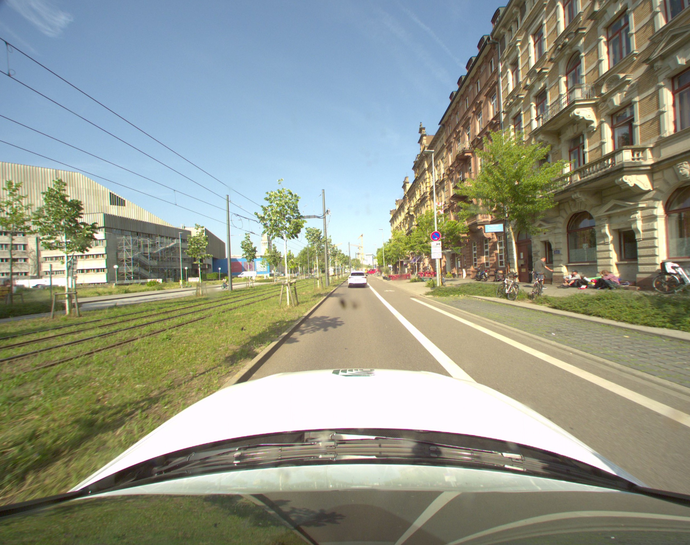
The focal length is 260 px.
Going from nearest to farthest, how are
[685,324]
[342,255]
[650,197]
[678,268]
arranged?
[685,324]
[678,268]
[650,197]
[342,255]

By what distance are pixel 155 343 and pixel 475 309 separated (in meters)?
9.71

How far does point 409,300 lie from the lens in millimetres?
13207

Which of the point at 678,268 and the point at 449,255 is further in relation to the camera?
the point at 449,255

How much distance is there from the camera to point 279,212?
11128mm

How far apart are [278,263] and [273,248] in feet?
8.21

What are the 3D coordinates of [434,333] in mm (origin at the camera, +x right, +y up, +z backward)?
(2059, -1495, -6267)

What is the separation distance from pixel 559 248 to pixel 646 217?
455 cm

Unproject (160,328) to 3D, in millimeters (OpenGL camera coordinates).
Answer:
(-5823, -1753, -7950)

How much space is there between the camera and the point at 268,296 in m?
18.5

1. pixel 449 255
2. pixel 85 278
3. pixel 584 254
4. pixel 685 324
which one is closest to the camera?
pixel 685 324

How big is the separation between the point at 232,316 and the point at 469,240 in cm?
2411

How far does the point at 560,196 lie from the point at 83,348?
64.4ft

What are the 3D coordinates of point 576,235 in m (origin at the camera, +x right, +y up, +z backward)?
(12.67, 1.93, -14.44)

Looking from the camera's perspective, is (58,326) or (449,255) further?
(449,255)

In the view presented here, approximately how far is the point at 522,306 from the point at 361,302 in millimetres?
6439

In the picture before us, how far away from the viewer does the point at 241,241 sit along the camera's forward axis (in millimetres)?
30637

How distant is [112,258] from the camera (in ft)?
183

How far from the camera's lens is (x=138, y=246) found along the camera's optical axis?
206ft

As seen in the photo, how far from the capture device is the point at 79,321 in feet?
32.9

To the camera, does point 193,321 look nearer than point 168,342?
No

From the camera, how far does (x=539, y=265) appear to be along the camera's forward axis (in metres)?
13.7

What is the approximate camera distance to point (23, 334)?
784 cm
